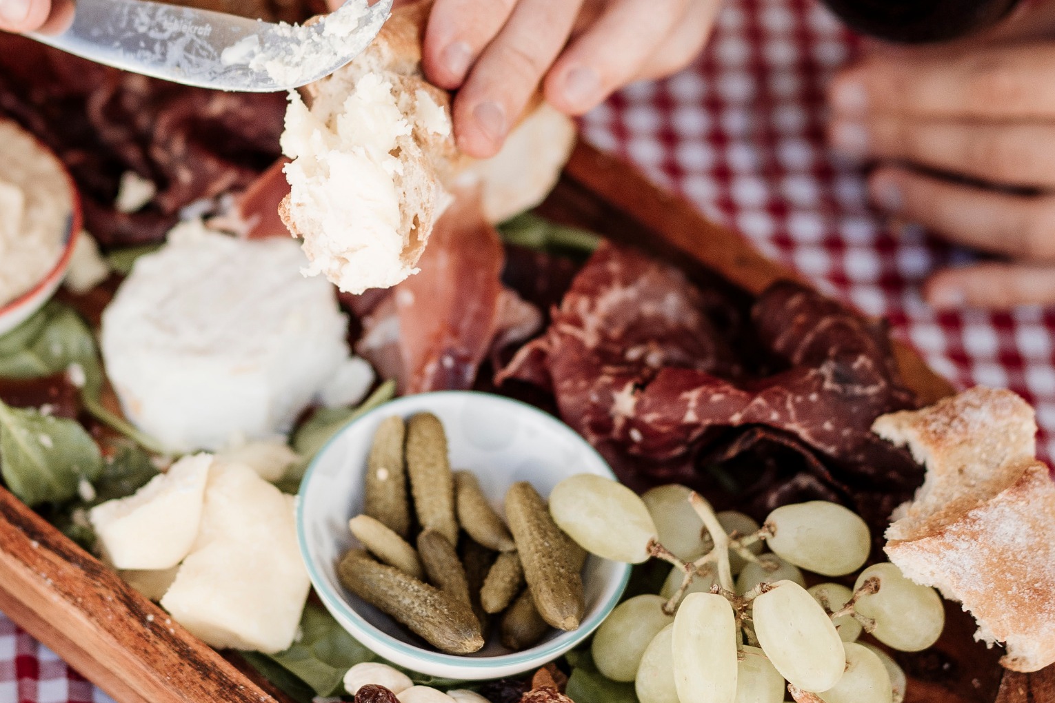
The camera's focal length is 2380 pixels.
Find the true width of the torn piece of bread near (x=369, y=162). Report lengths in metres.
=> Around 0.044 m, I'd say.
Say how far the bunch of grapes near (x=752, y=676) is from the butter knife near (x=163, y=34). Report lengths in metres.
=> Approximately 0.228 m.
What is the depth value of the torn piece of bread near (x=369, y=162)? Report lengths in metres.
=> That's 0.609 m.
